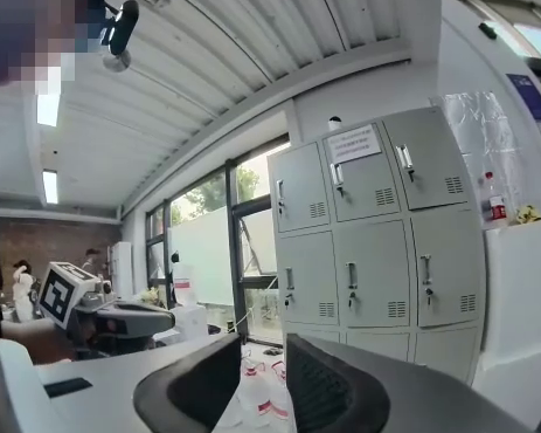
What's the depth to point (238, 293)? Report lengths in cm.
About 189.0 centimeters
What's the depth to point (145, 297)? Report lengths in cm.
About 124.4 centimeters
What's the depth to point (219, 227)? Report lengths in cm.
About 231.2 centimeters
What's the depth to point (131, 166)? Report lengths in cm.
About 252.2 centimeters
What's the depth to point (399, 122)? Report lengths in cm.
About 67.4 centimeters
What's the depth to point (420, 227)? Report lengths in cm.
About 57.0 centimeters
